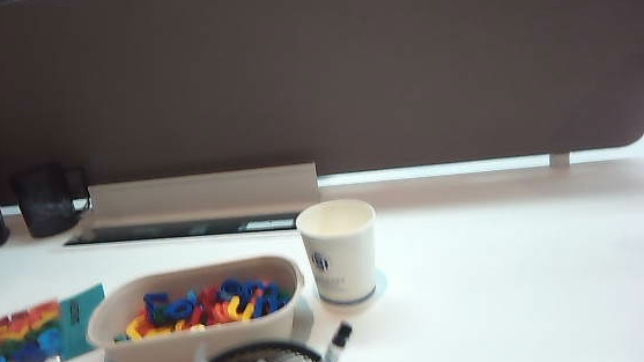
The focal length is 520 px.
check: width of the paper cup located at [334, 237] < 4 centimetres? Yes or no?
No.
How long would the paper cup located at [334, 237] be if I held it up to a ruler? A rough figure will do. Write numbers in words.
Ten centimetres.
